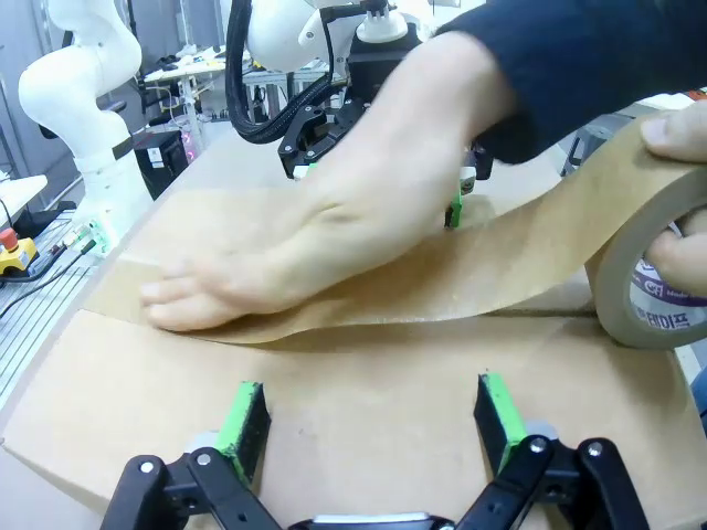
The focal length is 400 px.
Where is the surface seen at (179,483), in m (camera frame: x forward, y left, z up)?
(0.087, 0.045, -0.054)

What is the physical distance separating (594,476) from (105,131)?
0.709m

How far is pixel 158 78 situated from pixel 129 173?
5.448 ft

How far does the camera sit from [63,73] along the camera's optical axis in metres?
0.406

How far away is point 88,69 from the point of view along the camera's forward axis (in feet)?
1.460

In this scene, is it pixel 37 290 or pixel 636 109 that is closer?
pixel 37 290

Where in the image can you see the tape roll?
(652,276)

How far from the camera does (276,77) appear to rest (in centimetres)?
174.7

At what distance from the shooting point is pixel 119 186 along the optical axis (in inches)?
23.50

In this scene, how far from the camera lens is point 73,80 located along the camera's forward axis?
0.424 m

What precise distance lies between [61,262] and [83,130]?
0.284 metres

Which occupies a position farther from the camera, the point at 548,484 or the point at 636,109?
the point at 636,109

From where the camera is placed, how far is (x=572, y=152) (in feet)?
7.304

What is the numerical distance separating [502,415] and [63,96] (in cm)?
63.4

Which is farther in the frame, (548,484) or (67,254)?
(67,254)

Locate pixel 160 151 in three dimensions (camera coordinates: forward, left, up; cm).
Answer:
(175.0, 95.7, 61.0)

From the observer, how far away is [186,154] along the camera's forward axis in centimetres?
205.1

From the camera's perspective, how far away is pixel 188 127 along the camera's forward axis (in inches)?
81.01
